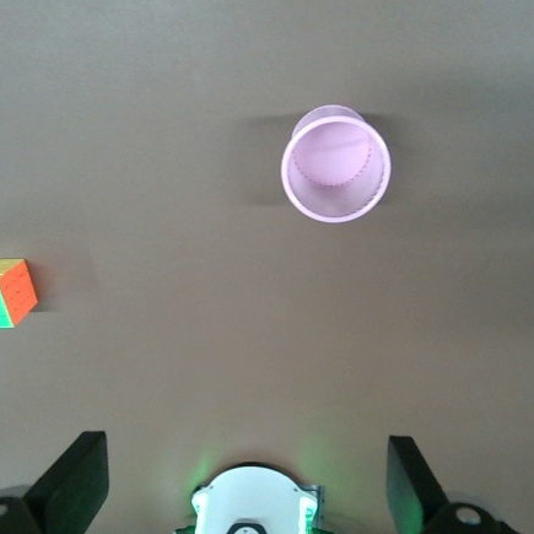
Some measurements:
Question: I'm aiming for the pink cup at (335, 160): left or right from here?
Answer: I'm going with right.

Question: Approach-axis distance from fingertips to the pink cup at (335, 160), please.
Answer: About 333 millimeters.

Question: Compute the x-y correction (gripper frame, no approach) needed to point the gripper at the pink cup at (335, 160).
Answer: Move the gripper 69 millimeters right and 160 millimeters up.

